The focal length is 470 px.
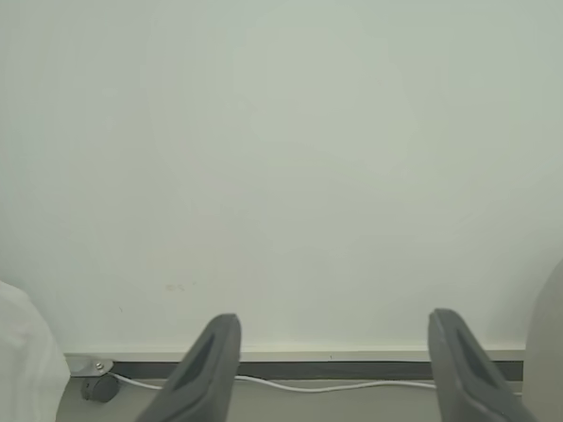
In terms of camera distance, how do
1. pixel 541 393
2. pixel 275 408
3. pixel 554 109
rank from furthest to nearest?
pixel 275 408 → pixel 554 109 → pixel 541 393

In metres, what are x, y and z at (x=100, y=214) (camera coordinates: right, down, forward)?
(-0.299, 0.008, 0.809)

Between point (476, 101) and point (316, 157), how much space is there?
21.7 centimetres

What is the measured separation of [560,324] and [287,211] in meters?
0.410

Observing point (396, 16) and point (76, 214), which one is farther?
point (76, 214)

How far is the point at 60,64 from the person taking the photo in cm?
71.0

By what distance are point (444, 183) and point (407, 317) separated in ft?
0.783

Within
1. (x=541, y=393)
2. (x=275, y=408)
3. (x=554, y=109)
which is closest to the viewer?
(x=541, y=393)

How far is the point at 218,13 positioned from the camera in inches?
24.41

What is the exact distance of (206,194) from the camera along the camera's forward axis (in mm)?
738

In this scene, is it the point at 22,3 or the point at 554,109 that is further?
the point at 22,3

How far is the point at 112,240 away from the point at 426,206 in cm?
52.4

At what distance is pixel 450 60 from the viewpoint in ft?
1.855

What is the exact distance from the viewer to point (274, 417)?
76.6cm

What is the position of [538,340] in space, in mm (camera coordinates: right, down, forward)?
(278, 138, 469)

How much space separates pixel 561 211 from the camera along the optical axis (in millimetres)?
600

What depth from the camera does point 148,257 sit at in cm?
82.4

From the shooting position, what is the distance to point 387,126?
0.618m

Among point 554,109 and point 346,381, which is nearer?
point 554,109

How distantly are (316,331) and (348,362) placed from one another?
0.254 feet

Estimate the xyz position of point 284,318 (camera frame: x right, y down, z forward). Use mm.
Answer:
(3, 187, 804)

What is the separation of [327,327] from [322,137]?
1.085 ft

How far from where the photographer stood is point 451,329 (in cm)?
9.4
